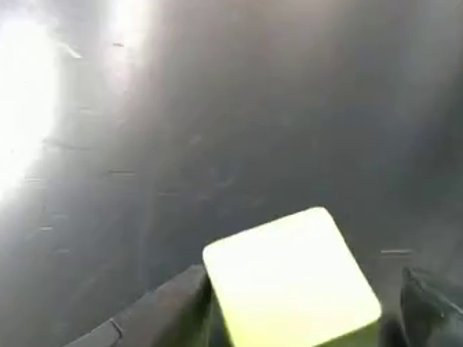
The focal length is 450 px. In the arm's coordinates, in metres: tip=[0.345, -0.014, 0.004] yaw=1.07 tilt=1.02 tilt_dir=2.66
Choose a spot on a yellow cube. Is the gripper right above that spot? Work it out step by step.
Yellow cube: pixel (292, 302)
Where the gripper would land: (311, 288)
Gap right in the image ≈ -0.005 m
Gap up in the image ≈ -0.010 m
Image right, in the arm's axes = (cos(yaw), sin(yaw)) = (cos(1.07), sin(1.07)) = (0.480, 0.877)
Image up, in the arm's axes = (-sin(yaw), cos(yaw)) = (-0.877, 0.480)
Move = gap right × image right + gap up × image up = -0.005 × (0.480, 0.877) + (-0.010) × (-0.877, 0.480) = (0.006, -0.009) m
New position = tip + move = (0.345, -0.014) + (0.006, -0.009) = (0.351, -0.023) m
Distance to move = √(0.006² + (-0.009)²) = 0.011 m
Lined up (within 0.02 m)? 0.011 < 0.02, so yes
